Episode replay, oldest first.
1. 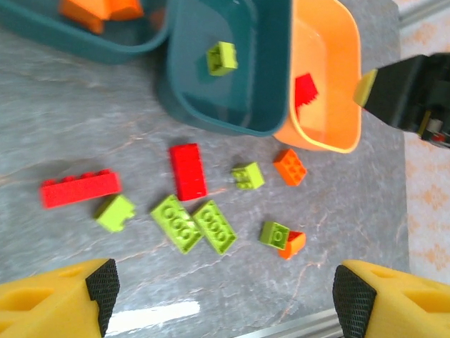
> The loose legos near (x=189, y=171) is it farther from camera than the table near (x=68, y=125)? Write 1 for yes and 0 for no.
1
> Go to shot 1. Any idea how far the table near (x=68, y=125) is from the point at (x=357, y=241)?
519mm
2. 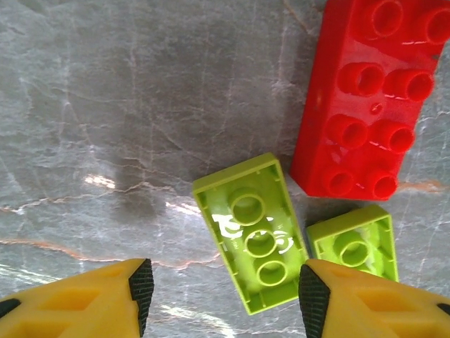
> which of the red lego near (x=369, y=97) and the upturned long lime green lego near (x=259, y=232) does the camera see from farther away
the upturned long lime green lego
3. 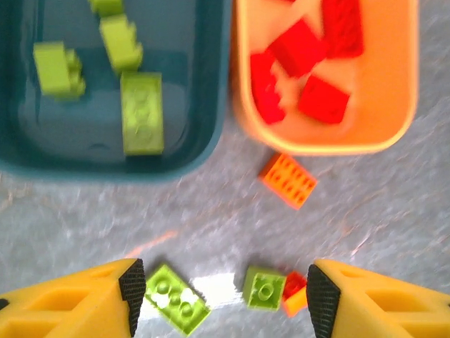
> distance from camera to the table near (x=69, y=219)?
232mm
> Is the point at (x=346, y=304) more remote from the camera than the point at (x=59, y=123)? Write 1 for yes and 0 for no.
0
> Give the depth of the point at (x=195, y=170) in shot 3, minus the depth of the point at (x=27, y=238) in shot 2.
150mm
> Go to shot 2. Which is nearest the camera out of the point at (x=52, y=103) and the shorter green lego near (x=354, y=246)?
the point at (x=52, y=103)
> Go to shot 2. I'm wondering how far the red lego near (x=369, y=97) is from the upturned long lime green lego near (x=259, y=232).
62mm
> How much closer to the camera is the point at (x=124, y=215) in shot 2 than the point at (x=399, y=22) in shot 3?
143mm
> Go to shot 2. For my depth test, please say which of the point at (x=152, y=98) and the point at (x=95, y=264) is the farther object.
the point at (x=95, y=264)
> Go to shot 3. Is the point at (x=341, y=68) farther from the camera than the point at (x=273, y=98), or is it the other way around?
the point at (x=341, y=68)
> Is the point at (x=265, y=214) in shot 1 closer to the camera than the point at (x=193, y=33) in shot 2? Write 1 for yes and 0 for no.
0
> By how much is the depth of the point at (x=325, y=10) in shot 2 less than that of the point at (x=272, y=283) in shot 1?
315mm
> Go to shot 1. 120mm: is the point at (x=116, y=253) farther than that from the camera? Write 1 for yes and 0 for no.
1
